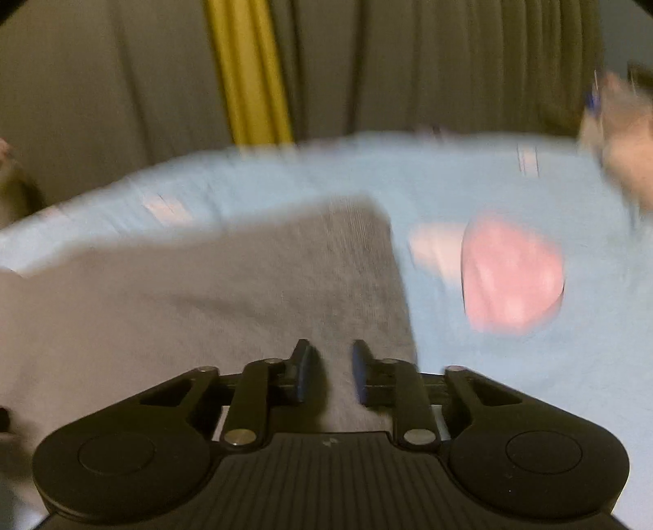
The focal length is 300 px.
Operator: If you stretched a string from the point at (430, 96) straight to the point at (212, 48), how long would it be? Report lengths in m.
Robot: roughly 0.844 m
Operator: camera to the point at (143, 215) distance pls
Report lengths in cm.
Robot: roughly 37.5 cm
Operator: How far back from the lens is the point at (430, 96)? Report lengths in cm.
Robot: roughly 97.6 cm
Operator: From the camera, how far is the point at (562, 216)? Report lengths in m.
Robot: roughly 0.258 m
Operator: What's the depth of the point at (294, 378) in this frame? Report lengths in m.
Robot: roughly 0.099 m
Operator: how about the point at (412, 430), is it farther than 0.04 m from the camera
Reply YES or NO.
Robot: YES
